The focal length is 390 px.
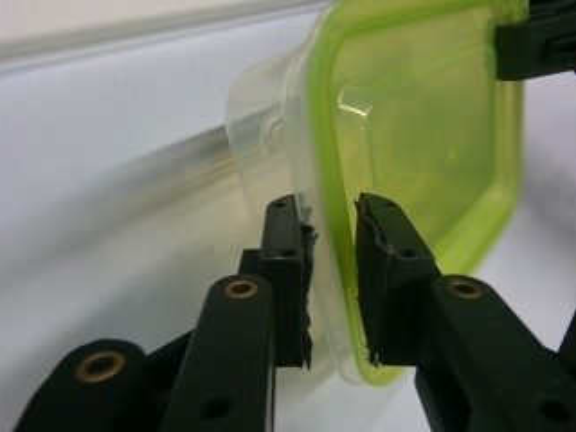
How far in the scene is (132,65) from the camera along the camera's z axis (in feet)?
0.607

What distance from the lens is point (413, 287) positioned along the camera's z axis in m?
0.076

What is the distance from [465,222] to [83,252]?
17.2 cm

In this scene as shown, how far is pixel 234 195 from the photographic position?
6.75 inches

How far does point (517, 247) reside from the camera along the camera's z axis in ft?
0.757

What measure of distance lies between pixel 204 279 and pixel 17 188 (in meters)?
0.073

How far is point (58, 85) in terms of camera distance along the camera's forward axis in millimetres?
165

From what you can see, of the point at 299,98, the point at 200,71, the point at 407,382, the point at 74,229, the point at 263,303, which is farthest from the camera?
the point at 200,71

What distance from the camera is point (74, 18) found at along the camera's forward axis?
16.7 cm

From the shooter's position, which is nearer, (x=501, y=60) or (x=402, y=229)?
(x=402, y=229)

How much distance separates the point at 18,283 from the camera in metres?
0.124

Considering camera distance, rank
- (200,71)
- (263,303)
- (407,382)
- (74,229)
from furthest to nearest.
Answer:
(200,71), (407,382), (74,229), (263,303)

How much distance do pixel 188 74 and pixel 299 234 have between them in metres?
0.144

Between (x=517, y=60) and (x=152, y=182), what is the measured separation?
0.531ft

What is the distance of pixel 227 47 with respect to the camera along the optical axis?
8.58 inches

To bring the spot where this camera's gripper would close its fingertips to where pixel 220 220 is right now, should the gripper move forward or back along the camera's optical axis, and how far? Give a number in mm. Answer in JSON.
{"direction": "forward", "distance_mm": 51}

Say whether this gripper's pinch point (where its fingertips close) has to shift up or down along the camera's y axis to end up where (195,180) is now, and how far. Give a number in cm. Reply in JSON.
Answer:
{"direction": "up", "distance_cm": 2.2}

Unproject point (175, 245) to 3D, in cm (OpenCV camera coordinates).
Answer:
(-4.3, 1.1, 15.0)

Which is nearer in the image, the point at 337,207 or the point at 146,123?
the point at 337,207

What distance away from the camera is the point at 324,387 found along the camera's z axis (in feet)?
0.477

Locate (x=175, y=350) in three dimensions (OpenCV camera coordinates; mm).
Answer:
(-19, 23, 66)

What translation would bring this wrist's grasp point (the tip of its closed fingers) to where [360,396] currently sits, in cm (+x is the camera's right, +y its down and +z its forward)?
(1.6, 6.3, 3.6)

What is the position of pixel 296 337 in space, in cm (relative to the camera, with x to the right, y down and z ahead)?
(0.2, 2.5, 7.9)

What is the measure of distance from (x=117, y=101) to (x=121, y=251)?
7.2cm

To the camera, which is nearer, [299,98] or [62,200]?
[299,98]

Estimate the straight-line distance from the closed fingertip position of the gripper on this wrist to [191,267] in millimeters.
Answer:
62

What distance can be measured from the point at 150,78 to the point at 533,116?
30.6 centimetres
